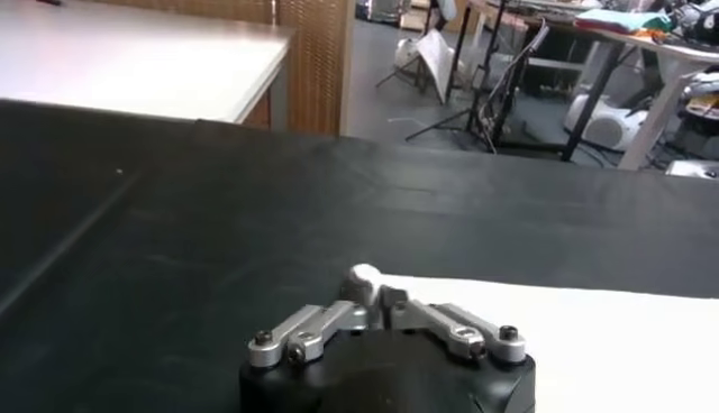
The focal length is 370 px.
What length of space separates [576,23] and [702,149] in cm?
154.9

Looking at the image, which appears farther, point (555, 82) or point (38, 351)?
point (555, 82)

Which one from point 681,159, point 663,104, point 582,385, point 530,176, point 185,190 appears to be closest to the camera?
point 582,385

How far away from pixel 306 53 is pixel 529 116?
2.525 metres

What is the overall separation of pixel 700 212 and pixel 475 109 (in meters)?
1.892

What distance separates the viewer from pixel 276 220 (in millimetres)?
272

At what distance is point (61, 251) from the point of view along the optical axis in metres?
0.224

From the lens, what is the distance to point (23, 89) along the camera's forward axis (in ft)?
1.375

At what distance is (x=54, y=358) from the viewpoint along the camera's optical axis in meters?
0.172

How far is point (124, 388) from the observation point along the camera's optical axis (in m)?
0.164

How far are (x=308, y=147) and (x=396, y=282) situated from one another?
0.599ft

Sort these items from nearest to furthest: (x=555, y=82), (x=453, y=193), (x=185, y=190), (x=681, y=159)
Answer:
(x=185, y=190)
(x=453, y=193)
(x=681, y=159)
(x=555, y=82)

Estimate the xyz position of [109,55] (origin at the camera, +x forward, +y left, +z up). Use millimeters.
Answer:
(552, 379, 230)

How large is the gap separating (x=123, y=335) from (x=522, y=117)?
3.138 meters

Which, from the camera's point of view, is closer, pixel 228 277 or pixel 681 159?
pixel 228 277

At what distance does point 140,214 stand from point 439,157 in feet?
0.890

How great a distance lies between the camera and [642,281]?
261 mm

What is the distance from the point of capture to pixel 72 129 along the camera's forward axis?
34.6cm

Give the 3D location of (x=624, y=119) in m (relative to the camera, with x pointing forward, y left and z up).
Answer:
(2.318, -1.674, 0.560)

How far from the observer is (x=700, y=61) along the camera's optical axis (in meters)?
1.207

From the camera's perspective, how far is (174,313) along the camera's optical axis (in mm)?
198

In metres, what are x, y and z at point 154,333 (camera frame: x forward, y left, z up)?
(0.188, 0.106, -0.065)

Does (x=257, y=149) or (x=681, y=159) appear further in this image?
(x=681, y=159)
